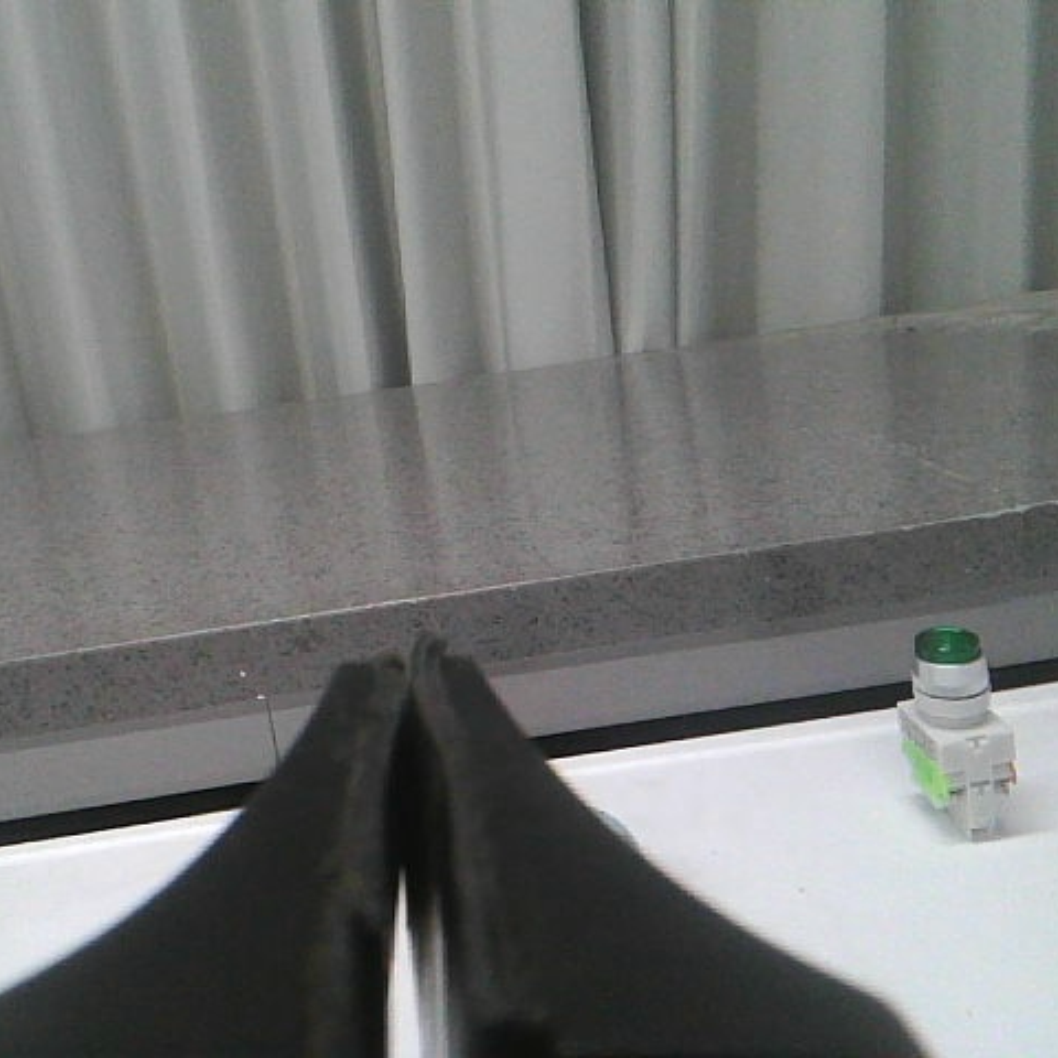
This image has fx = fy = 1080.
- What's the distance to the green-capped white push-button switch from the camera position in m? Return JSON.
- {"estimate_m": 0.432}
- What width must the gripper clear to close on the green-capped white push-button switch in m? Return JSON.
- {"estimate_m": 0.041}
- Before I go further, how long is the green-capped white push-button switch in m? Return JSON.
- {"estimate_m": 0.086}
